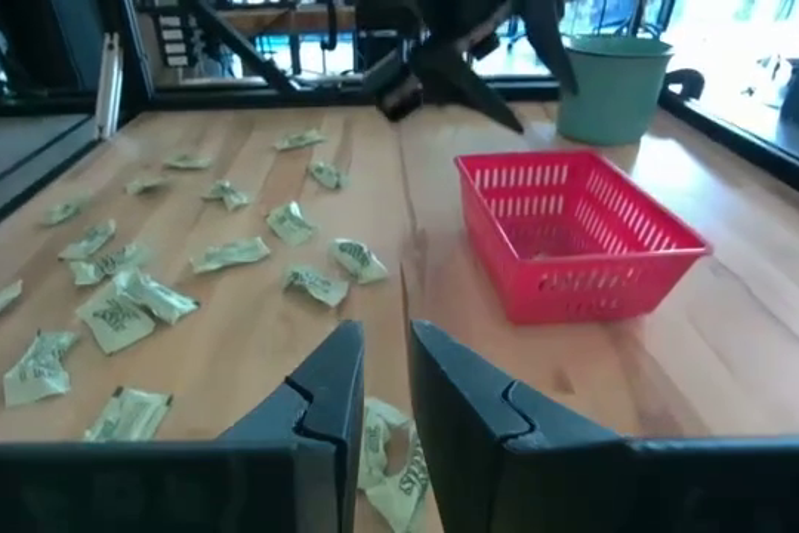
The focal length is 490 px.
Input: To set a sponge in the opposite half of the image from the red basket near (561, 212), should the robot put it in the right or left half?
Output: left
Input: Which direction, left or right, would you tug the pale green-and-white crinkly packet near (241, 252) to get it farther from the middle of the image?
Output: left
